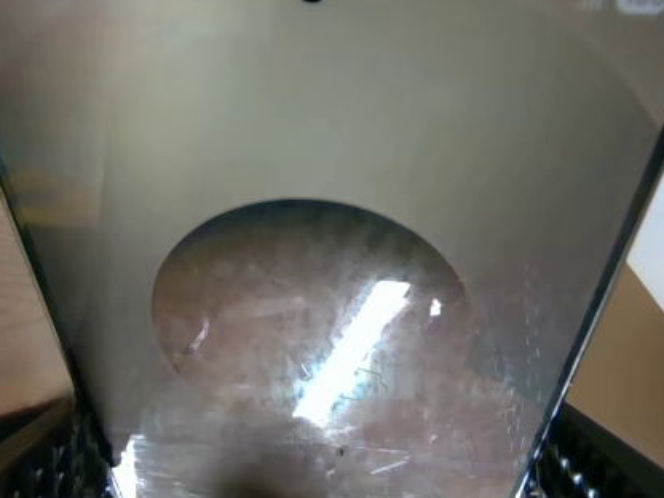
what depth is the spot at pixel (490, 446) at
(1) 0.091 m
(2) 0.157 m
1

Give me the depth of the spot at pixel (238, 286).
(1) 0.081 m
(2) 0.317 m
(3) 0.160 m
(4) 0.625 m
1

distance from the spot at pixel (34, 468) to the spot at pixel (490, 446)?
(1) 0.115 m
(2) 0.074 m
2

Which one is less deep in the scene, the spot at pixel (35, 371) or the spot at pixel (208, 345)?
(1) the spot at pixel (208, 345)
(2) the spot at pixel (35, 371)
1

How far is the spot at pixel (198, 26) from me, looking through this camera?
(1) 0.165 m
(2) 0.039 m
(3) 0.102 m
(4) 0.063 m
4

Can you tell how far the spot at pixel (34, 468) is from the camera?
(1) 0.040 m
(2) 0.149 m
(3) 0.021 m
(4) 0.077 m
4

